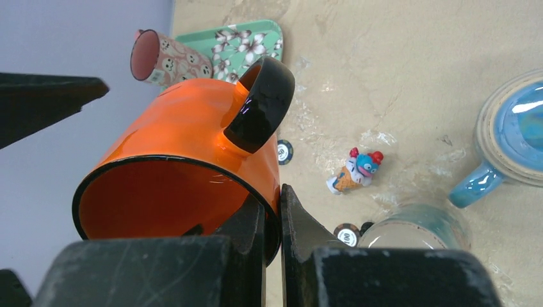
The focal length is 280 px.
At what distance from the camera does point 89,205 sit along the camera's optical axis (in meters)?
0.12

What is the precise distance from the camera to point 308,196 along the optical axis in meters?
0.41

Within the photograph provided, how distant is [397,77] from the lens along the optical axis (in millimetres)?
349

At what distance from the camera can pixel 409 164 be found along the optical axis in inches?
13.24

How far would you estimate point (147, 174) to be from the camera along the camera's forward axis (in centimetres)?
14.9

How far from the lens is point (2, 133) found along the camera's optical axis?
128mm

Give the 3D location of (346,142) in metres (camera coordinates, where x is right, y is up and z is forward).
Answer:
(0.095, 0.021, 0.383)

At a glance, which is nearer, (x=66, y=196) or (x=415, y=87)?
(x=415, y=87)

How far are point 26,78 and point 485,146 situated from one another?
279 millimetres

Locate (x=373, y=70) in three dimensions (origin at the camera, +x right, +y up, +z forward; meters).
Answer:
(0.128, 0.116, 0.367)

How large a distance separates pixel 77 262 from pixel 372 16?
1.383 feet

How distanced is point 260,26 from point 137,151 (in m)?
0.43

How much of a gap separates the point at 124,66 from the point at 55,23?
0.13 meters

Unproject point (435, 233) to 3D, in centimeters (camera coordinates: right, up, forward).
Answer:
(11.6, -5.6, 20.1)

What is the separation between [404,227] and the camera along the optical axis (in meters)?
0.21

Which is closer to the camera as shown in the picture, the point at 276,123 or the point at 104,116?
the point at 276,123

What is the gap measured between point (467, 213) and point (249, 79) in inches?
11.48

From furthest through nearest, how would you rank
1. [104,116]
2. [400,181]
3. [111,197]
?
[104,116], [400,181], [111,197]

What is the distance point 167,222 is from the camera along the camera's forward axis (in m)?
0.16

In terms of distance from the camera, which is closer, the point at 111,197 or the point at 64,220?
the point at 111,197

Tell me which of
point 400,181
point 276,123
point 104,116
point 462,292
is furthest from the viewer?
point 104,116

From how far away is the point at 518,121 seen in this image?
19.3 cm

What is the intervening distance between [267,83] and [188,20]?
59.3 cm
